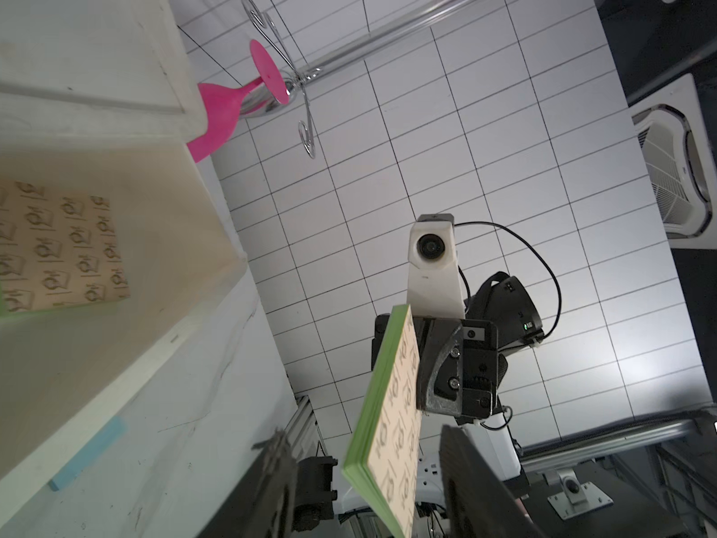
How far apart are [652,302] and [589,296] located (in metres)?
0.135

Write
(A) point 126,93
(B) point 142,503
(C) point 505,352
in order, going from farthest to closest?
(B) point 142,503 → (C) point 505,352 → (A) point 126,93

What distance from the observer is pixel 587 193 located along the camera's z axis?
2.255 feet

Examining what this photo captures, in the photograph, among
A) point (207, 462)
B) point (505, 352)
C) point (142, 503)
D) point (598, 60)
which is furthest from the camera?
point (598, 60)

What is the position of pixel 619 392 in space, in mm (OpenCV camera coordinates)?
(626, 278, 719)

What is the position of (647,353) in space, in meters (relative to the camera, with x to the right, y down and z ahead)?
(0.676, 0.185, 0.701)

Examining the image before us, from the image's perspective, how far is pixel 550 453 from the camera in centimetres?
73.9

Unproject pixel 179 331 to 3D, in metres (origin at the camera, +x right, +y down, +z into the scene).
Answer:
(-0.122, 0.040, 0.205)

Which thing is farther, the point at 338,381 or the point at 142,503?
the point at 338,381

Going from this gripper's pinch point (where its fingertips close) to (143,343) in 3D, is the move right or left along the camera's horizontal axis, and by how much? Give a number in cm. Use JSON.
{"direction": "left", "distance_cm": 13.6}

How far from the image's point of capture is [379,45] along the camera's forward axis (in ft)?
2.303

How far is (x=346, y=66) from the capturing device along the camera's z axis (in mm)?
728

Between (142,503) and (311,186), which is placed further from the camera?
(311,186)

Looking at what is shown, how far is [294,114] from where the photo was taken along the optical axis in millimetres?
756

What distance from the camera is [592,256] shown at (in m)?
0.698

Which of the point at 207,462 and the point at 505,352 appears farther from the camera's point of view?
the point at 207,462

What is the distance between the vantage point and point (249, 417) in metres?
0.595

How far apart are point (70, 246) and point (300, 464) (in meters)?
0.456

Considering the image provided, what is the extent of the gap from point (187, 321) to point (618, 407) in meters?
0.945

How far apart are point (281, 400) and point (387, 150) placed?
2.005 feet

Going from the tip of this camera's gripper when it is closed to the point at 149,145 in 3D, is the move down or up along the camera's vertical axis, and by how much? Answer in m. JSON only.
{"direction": "up", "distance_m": 0.132}

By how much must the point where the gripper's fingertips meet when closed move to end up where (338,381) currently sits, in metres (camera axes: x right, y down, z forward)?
(-0.055, 0.233, 0.717)

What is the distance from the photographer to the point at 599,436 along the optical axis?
725 mm

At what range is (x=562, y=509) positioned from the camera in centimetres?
67.5

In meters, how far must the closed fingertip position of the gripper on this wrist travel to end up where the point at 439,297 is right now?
0.142

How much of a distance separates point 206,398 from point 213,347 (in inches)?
3.34

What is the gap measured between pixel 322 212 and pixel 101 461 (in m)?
0.584
